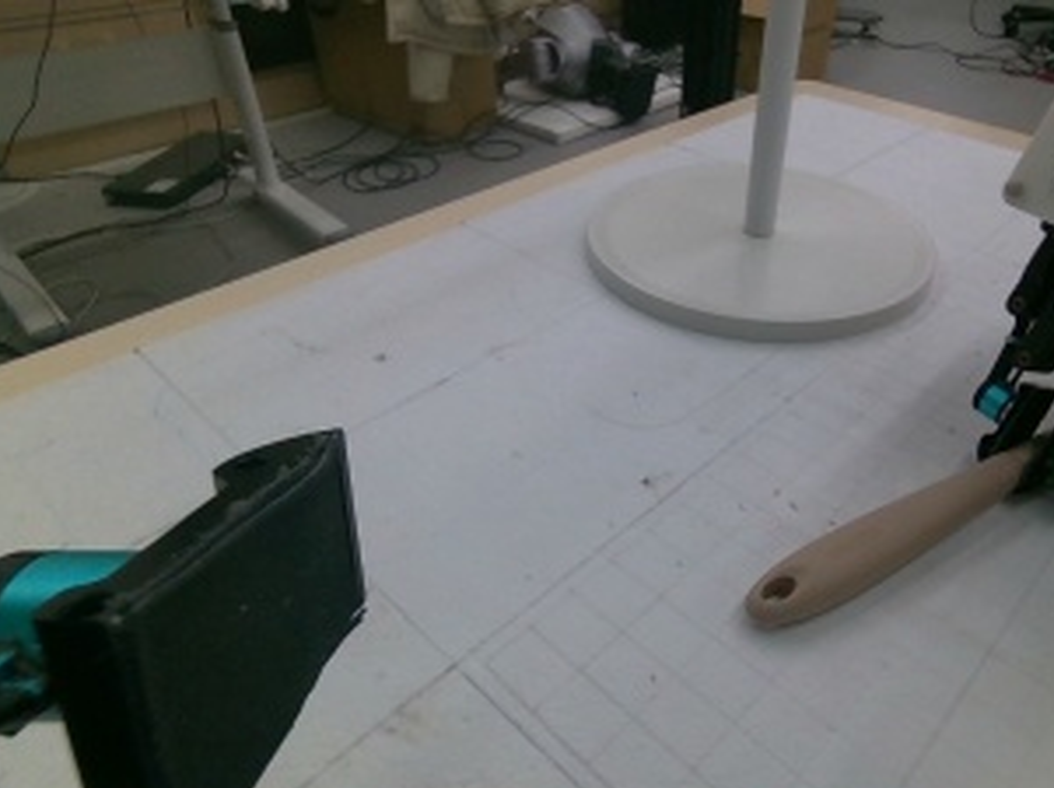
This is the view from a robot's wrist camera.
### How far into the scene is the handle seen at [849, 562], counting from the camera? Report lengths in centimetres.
26.0 cm.

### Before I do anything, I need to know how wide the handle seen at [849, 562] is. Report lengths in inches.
0.9 in.

